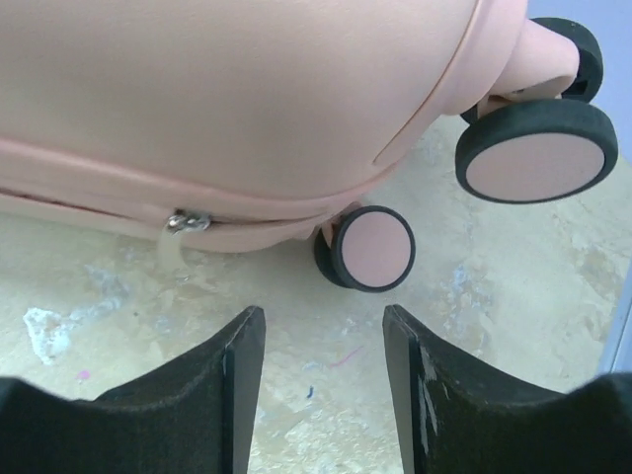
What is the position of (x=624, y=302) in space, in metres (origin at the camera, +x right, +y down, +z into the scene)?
(0.301, 0.064, 0.403)

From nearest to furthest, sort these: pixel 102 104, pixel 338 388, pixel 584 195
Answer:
pixel 102 104 → pixel 338 388 → pixel 584 195

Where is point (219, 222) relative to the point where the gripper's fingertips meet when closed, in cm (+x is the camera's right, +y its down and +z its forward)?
(-4.1, -3.4, 2.2)

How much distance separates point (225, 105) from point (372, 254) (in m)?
0.163

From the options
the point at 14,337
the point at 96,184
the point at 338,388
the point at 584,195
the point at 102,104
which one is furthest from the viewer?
the point at 584,195

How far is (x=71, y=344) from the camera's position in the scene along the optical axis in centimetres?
24.3

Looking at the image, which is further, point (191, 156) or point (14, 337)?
point (14, 337)

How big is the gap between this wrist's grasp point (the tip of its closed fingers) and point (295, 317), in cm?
14.4

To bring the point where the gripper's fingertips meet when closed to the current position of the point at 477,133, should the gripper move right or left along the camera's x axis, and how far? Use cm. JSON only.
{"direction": "right", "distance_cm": 5.2}

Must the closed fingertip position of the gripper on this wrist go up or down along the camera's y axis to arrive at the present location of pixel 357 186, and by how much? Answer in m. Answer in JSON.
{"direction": "up", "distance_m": 0.047}

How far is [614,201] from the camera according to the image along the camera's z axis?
1.395 feet

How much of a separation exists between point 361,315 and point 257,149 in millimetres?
198

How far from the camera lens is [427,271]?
13.07 inches

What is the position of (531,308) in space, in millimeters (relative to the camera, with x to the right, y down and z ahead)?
(183, 61, 355)

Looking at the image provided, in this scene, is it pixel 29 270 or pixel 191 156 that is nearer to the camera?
pixel 191 156

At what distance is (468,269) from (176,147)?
0.276 meters

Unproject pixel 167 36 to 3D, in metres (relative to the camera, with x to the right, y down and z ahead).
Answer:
(-0.035, -0.048, 0.103)

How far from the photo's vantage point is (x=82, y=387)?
0.239 meters

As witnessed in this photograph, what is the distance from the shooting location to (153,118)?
0.122 metres

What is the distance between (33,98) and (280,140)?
67 mm

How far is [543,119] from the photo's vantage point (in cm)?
13.4

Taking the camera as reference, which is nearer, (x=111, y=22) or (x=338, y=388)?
(x=111, y=22)

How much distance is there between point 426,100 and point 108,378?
227mm

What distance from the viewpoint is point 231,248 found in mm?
197

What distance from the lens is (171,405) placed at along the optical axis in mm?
61

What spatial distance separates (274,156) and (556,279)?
335 mm

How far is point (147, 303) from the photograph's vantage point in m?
0.262
